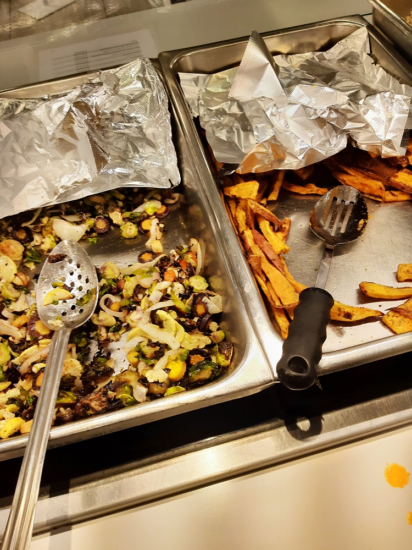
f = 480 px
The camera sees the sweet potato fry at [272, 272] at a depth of 24.0 inches.
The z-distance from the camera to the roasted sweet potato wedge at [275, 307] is 23.1 inches.
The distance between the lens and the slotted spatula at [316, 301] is 19.9 inches.
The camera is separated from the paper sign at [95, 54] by 33.0 inches.
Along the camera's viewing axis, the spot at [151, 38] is 33.9 inches out.
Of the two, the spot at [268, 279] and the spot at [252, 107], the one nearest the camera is the spot at [268, 279].
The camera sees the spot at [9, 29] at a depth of 36.0 inches.
